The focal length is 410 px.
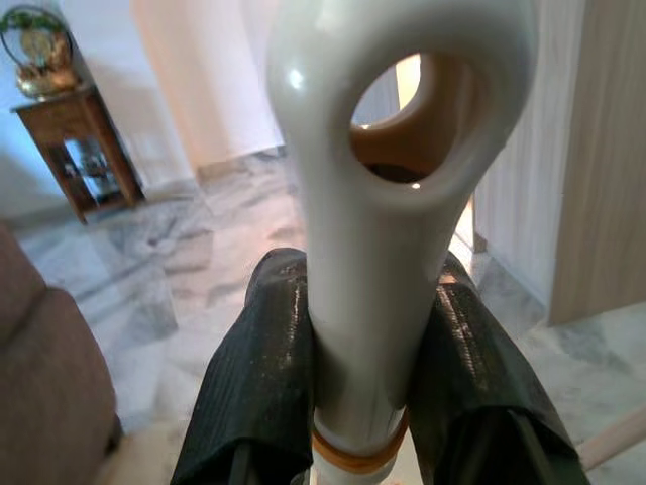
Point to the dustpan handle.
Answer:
(394, 202)

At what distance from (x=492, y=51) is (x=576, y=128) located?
0.890 metres

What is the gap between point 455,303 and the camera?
0.237ft

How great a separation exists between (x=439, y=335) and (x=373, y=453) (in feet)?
0.114

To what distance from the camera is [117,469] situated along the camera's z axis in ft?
3.036

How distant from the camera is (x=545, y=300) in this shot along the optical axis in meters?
1.008

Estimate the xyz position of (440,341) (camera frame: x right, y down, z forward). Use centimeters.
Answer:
(1.9, 1.7, 6.9)

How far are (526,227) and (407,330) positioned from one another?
107.1cm

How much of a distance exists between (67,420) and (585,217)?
1.133m

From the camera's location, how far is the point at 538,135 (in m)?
0.882

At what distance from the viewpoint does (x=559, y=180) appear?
0.850m

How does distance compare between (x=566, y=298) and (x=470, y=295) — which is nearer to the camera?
(x=470, y=295)

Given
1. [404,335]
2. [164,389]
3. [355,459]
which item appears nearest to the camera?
[404,335]

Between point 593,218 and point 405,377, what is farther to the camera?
point 593,218

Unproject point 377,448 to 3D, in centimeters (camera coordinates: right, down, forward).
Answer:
(1.1, 4.4, 8.6)

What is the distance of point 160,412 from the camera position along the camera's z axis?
3.436 ft

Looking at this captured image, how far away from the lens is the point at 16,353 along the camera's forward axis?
2.447 ft

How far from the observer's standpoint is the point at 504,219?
1115 millimetres
